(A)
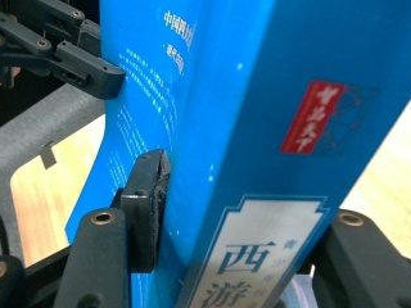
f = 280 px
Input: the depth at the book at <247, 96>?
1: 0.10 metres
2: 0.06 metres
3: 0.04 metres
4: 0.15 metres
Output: 3: 0.04 metres
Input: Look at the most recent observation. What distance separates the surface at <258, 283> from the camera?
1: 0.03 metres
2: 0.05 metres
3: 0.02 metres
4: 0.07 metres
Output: 4: 0.07 metres
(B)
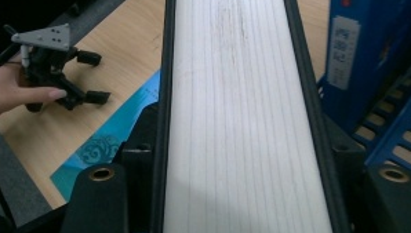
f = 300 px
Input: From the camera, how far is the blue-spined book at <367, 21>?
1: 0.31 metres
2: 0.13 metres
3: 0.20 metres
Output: 3: 0.20 metres
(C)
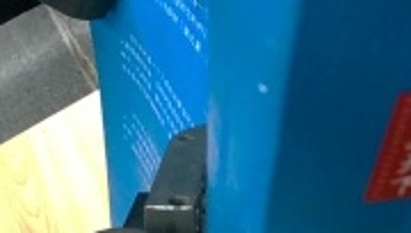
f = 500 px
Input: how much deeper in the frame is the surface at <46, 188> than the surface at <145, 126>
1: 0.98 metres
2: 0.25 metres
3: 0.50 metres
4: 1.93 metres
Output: 2: 0.25 metres
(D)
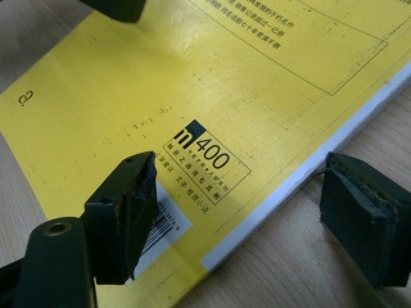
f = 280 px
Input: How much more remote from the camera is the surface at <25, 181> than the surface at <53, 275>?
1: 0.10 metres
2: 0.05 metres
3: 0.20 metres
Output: 1: 0.10 metres
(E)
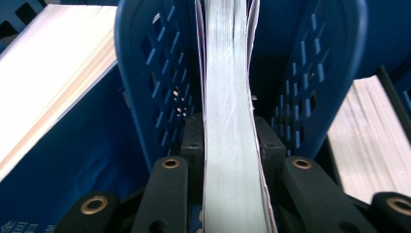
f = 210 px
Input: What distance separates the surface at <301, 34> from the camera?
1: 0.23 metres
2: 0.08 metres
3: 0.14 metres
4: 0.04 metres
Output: 3: 0.14 metres
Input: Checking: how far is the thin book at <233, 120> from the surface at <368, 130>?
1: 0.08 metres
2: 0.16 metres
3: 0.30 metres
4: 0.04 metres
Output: 1: 0.08 metres
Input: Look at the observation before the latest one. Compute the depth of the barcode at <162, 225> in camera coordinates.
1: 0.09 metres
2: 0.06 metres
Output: 1: 0.09 metres
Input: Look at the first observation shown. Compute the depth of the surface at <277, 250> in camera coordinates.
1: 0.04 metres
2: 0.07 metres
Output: 2: 0.07 metres
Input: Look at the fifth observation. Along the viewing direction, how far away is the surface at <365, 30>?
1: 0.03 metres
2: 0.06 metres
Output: 2: 0.06 metres
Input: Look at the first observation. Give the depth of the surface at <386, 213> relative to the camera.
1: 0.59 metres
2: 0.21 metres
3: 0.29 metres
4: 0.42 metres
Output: 3: 0.29 metres
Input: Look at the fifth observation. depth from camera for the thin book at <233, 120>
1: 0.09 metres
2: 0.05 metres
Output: 1: 0.09 metres
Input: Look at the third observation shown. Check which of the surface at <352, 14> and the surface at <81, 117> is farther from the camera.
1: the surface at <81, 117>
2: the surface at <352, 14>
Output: 1: the surface at <81, 117>
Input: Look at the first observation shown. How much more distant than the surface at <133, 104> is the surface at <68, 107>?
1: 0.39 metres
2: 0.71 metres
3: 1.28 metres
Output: 3: 1.28 metres
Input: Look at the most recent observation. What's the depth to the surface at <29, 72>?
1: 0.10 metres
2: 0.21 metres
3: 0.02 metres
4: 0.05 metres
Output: 1: 0.10 metres
